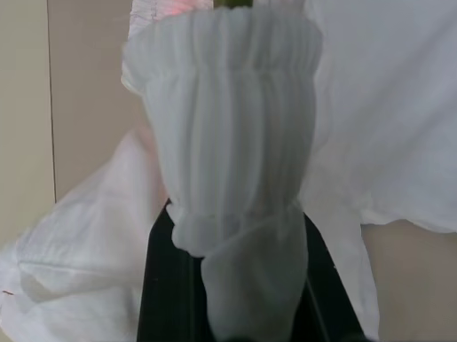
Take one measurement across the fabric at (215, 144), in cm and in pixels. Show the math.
Physical size ~ 4.7 cm
Endpoints: (206, 288), (224, 8)
Apparent size = sqrt((224 - 206)**2 + (288 - 8)**2) = 281 px
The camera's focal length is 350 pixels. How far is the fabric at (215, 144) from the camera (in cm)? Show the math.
Distance = focal length * physical size / apparent size = 350 * 4.7 / 281 = 5.9 cm
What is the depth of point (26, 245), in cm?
17.3
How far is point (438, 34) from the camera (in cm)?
15.9
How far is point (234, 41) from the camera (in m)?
0.058
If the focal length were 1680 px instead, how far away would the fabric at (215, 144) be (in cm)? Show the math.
Distance = focal length * physical size / apparent size = 1680 * 4.7 / 281 = 28.1 cm
